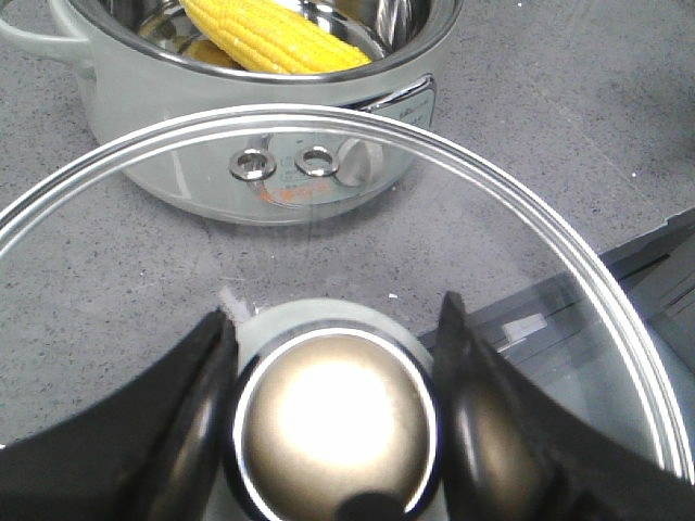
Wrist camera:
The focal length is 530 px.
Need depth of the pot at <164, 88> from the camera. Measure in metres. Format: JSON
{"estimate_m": 0.268}

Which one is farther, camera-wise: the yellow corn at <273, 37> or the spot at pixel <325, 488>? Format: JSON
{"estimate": "yellow corn at <273, 37>"}

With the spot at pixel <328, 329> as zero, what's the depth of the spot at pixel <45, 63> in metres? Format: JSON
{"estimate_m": 0.331}

